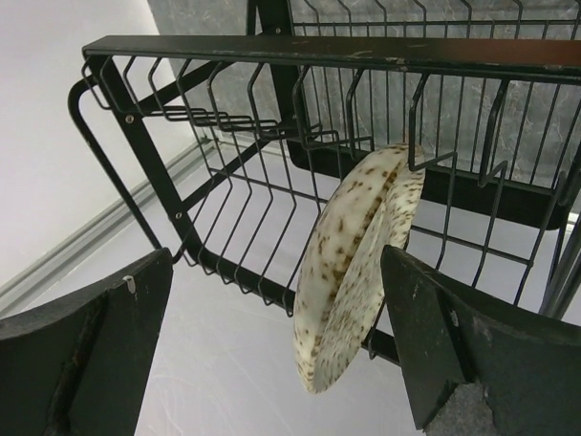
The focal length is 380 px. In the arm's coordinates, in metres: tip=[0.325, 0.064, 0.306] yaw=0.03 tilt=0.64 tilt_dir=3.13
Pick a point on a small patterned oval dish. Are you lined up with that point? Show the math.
Small patterned oval dish: pixel (369, 211)
Where the gripper would land if lowered straight down: (481, 22)
Gap right in the picture ≈ 0.029 m (measured in the arm's xy plane; from this camera angle, the point appears left of the landing spot)
Gap up in the picture ≈ 0.034 m (measured in the arm's xy plane; from this camera angle, the point appears below the landing spot)
Picture right, in the arm's axes = (cos(yaw), sin(yaw)) = (cos(0.03), sin(0.03)) = (1.000, 0.030)
Picture up, in the arm's axes = (-sin(yaw), cos(yaw)) = (-0.030, 1.000)
Move = gap right × picture right + gap up × picture up = 0.029 × (1.000, 0.030) + 0.034 × (-0.030, 1.000) = (0.028, 0.035) m
New position = tip + move = (0.325, 0.064) + (0.028, 0.035) = (0.353, 0.099) m
Distance to move = √(0.028² + 0.035²) = 0.045 m
Lined up (within 0.02 m)? 0.045 ≥ 0.02, so no
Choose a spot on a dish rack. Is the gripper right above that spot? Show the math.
Dish rack: pixel (339, 77)
Where the gripper would land if lowered straight down: (481, 22)
Gap right in the picture ≈ -0.118 m
Gap up in the picture ≈ -0.089 m
Picture right, in the arm's axes = (cos(yaw), sin(yaw)) = (cos(0.03), sin(0.03)) = (1.000, 0.030)
Picture up, in the arm's axes = (-sin(yaw), cos(yaw)) = (-0.030, 1.000)
Move = gap right × picture right + gap up × picture up = -0.118 × (1.000, 0.030) + (-0.089) × (-0.030, 1.000) = (-0.115, -0.093) m
New position = tip + move = (0.325, 0.064) + (-0.115, -0.093) = (0.210, -0.029) m
Distance to move = √((-0.115)² + (-0.093)²) = 0.148 m
Lined up (within 0.02 m)? 0.148 ≥ 0.02, so no
